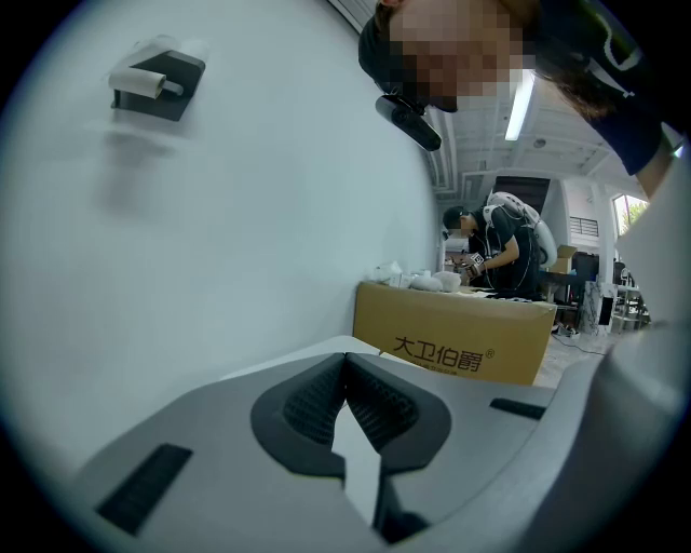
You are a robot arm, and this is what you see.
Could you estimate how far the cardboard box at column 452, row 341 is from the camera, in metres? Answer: Roughly 0.528 metres
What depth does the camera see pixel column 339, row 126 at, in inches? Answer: Roughly 23.8 inches
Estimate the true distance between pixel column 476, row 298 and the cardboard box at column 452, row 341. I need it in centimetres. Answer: Roughly 18.5 centimetres
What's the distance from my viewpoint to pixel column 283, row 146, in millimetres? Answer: Roughly 417 millimetres
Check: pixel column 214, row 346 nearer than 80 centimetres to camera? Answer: Yes
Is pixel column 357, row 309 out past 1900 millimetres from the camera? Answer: No
